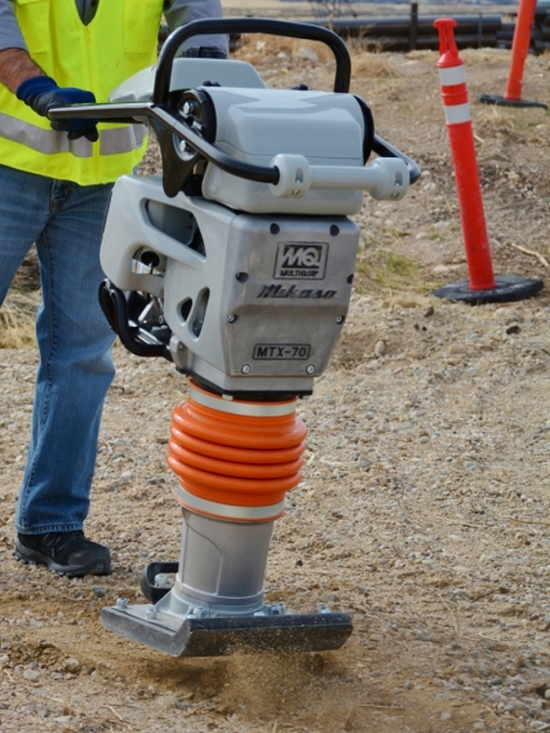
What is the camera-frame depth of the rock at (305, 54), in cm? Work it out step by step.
Edge pixels: (295, 52), (318, 58)
Physical size across the line of sight ~ 22.7 cm
Apparent size = sqrt((318 - 295)**2 + (58 - 52)**2) = 24 px
Focal length ~ 2220 px
Depth = focal length * physical size / apparent size = 2220 * 22.7 / 24 = 2099.8 cm
